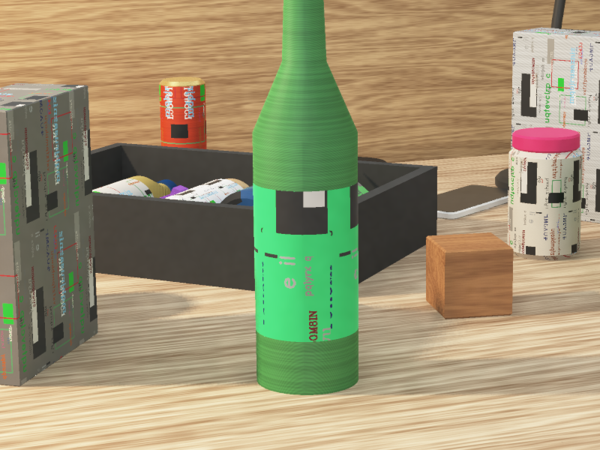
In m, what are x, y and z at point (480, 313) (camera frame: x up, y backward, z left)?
(-0.075, -1.350, -0.152)

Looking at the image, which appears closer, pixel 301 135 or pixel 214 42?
pixel 301 135

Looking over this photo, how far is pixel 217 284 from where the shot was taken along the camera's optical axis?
1459mm

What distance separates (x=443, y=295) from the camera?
134.3 centimetres

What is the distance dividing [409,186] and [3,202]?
0.517m

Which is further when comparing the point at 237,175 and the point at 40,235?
the point at 237,175

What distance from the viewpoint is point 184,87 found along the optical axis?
72.06 inches

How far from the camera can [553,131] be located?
61.01 inches

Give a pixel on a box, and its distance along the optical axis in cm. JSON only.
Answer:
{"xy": [45, 227], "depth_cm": 121.0}

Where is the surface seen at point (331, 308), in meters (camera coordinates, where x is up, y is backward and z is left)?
(-0.060, -1.147, -0.022)

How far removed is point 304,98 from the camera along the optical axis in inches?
44.18

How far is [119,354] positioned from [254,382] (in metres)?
0.132

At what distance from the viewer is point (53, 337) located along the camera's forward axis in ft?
4.050

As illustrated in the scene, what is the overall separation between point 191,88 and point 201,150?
129 mm

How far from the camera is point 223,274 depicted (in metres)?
1.454

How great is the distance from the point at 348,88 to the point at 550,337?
817 millimetres

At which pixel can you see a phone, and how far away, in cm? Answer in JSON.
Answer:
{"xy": [469, 201], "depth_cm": 177.8}

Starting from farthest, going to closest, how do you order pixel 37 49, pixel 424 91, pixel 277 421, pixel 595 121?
pixel 424 91
pixel 37 49
pixel 595 121
pixel 277 421

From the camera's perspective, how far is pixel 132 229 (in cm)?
148.7
